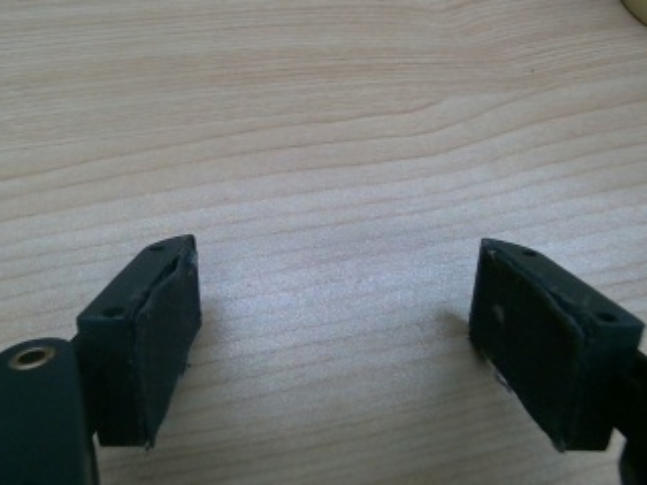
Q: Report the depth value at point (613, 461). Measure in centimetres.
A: ~8.4 centimetres
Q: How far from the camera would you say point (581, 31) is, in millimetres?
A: ~170 millimetres
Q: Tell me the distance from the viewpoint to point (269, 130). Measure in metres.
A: ~0.135 metres
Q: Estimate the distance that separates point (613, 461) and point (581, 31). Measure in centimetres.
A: ~15.3 centimetres
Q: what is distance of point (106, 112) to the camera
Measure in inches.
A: ~5.3 inches
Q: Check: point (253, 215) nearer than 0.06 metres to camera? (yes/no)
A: no
